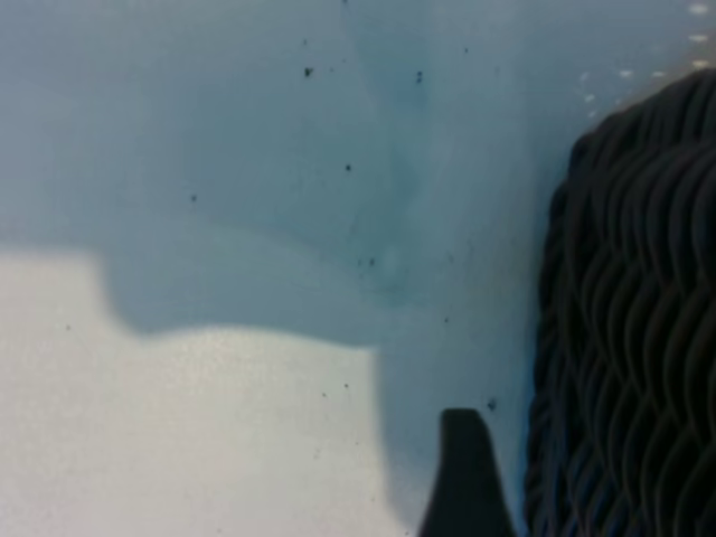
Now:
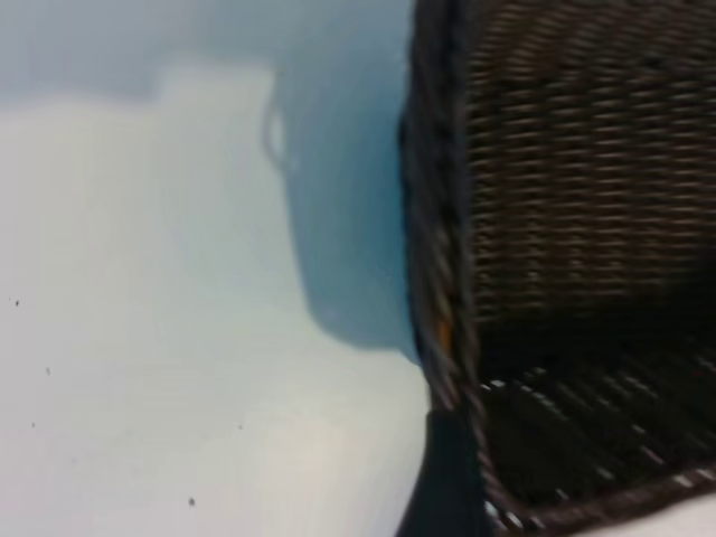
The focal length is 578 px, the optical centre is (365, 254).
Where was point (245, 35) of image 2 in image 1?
out of view
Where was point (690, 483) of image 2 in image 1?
out of view
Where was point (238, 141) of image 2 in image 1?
out of view
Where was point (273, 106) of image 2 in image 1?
out of view
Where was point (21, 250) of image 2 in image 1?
out of view
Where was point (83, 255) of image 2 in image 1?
out of view
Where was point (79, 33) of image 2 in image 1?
out of view
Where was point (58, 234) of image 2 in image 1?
out of view
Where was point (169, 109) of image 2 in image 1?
out of view
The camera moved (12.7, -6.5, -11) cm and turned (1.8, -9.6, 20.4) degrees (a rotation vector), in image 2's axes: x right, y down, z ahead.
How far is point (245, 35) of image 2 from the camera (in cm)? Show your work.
Match in image 1: out of view, so can't triangulate
Estimated depth ≈ 21.4 cm
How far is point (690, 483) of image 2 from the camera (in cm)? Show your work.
Match in image 1: out of view, so can't triangulate
Estimated depth ≈ 19.5 cm
